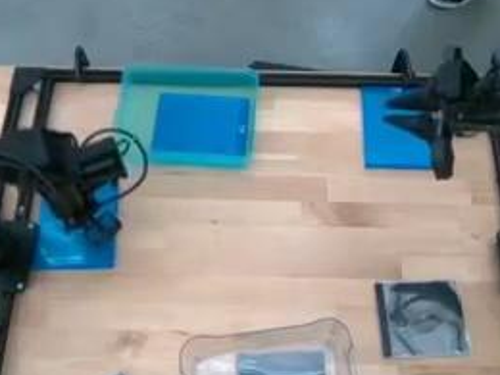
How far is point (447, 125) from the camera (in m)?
0.797
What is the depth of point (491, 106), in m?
0.759
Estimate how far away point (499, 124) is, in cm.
76.6
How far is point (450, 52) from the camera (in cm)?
81.5
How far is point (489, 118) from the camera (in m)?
0.764
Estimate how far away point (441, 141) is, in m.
0.762
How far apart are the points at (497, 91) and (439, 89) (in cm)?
8.3
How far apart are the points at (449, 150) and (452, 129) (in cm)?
5.2
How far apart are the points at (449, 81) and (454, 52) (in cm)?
9.6
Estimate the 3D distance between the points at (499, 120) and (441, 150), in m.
0.083
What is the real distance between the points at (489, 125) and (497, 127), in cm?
1.0
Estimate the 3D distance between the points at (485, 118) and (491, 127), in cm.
1.8
